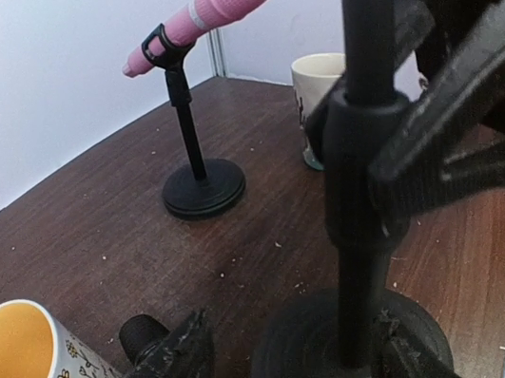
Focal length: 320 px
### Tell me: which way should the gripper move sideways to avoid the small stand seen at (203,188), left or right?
Right

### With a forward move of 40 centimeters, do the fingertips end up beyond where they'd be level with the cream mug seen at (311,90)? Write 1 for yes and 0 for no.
1

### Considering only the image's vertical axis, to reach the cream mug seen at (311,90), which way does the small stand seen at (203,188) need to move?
Up

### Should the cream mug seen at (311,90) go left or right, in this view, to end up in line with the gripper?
Left

